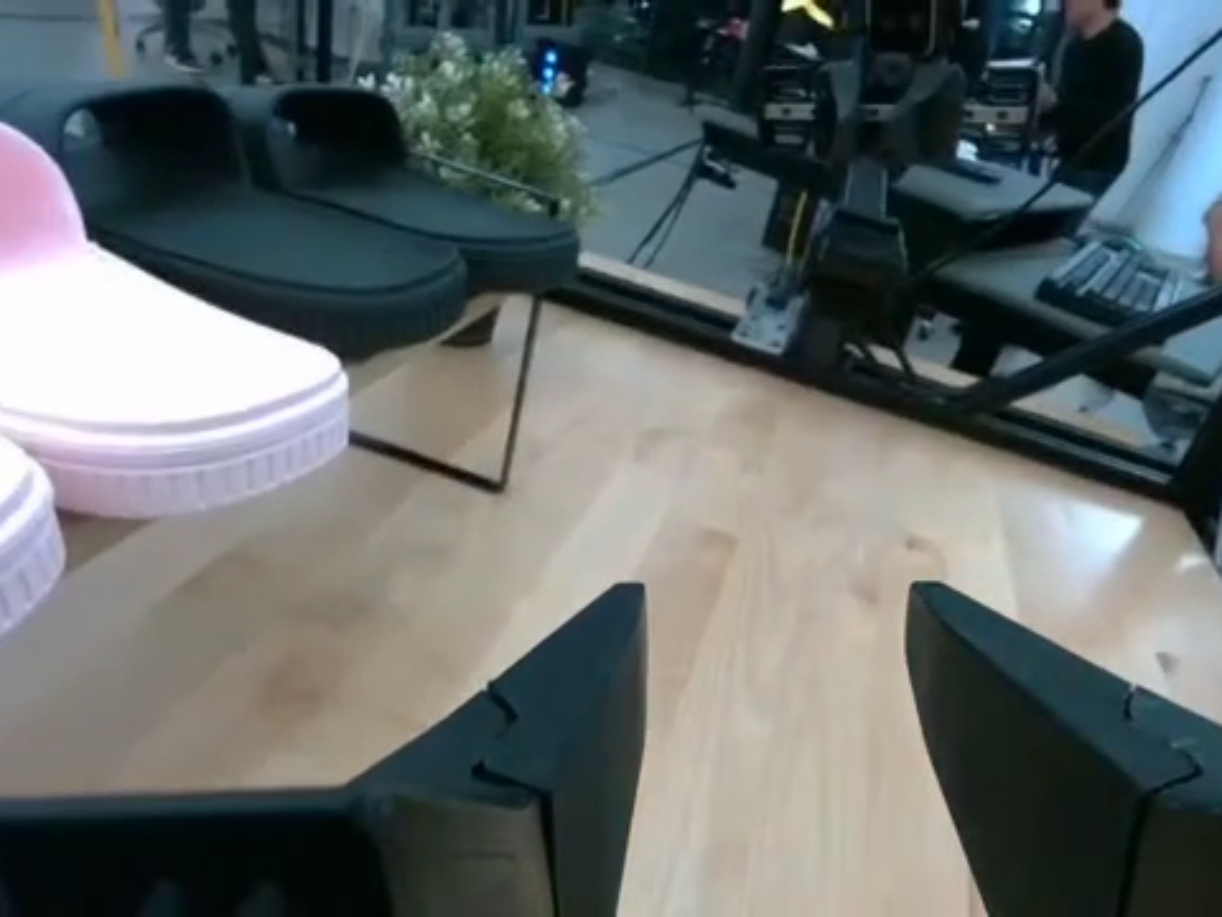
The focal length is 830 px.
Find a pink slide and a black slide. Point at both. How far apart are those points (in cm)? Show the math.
Pink slide: pixel (171, 406), depth ≈ 19.7 cm
Black slide: pixel (352, 284), depth ≈ 28.8 cm
Difference in the image plane ≈ 5.0 cm
Depth difference = 28.8 − 19.7 = 9.1 cm
Total distance = √(difference in the image plane² + depth difference²) = √(5.0² + 9.1²) = 10.4 cm
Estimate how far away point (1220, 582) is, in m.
0.65
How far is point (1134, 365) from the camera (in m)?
0.96
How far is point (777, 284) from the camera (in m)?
0.94
